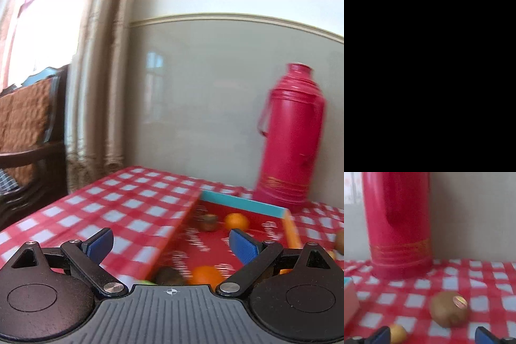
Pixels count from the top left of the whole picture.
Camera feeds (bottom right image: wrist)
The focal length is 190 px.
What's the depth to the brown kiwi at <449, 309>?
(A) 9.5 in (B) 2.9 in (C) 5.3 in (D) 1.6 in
(A) 9.5 in
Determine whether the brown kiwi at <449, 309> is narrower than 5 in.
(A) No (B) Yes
(B) Yes
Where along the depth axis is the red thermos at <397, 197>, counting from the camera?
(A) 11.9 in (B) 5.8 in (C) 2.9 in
(A) 11.9 in
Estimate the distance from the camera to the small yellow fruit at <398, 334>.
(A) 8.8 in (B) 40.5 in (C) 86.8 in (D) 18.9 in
(A) 8.8 in
